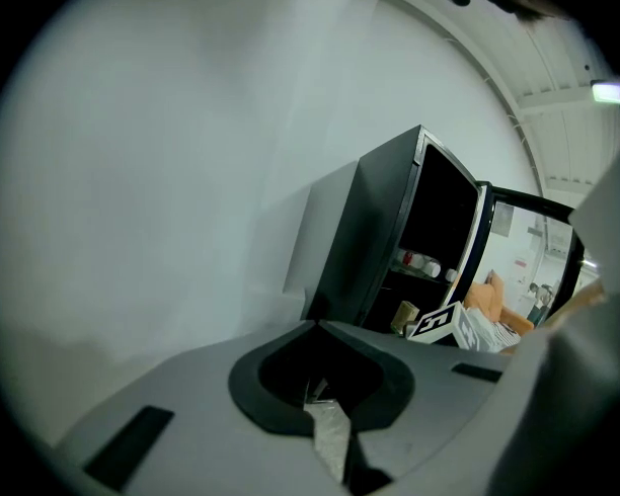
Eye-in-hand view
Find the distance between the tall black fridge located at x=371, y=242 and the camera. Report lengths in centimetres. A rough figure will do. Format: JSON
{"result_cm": 40}

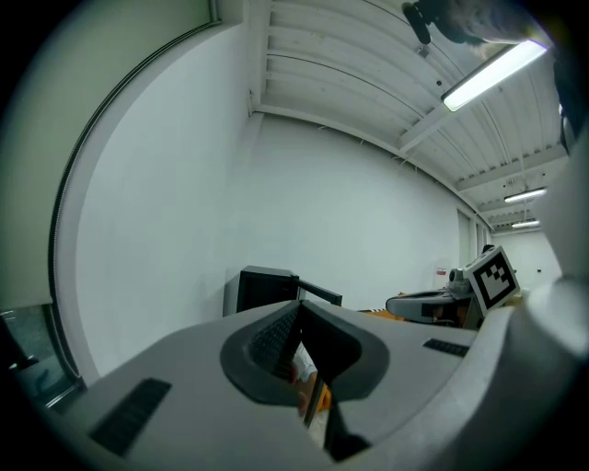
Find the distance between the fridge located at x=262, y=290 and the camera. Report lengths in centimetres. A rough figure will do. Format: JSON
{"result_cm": 92}

